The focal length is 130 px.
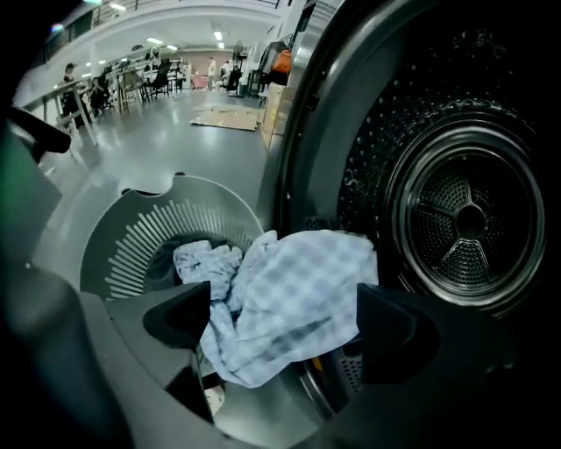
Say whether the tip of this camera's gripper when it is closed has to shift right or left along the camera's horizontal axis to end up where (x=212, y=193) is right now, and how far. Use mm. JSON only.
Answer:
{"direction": "left", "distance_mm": 137}

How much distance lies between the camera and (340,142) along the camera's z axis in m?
0.125

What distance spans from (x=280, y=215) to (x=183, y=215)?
0.878 feet

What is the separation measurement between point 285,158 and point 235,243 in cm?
26.2

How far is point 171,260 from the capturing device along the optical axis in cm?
29.3

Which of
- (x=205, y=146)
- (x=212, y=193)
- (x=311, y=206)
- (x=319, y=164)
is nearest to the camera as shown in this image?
(x=319, y=164)

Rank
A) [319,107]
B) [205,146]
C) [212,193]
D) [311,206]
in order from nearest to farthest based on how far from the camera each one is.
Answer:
1. [319,107]
2. [311,206]
3. [212,193]
4. [205,146]

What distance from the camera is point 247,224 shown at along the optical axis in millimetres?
249

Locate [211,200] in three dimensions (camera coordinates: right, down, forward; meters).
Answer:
(-0.153, -0.047, 0.274)

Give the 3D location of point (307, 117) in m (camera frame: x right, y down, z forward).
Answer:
(0.029, -0.113, 0.123)

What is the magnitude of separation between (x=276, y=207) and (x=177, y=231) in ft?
1.040

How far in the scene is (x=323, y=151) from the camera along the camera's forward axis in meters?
0.124

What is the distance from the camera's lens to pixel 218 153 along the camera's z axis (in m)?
0.796

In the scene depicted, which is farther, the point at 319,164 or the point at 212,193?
the point at 212,193

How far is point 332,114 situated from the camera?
0.094 meters

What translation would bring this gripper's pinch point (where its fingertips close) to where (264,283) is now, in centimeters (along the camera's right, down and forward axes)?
(-1.0, 1.3, 2.5)

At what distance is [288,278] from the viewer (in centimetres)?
12.8

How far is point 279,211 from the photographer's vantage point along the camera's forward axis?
0.203 meters

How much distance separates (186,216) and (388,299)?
40.2cm

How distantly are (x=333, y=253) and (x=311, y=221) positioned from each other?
52mm

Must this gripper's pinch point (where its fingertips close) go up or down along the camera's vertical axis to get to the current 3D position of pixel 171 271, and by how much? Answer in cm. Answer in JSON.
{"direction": "down", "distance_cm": 7.6}

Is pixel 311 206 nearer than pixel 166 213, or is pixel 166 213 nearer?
pixel 311 206

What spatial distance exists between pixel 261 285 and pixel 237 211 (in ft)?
0.538

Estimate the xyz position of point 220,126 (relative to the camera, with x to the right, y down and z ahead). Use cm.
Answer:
(-58.5, -92.0, 106.4)

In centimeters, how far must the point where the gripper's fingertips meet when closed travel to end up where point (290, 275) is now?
2.8

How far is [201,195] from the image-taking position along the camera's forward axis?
10.56 inches
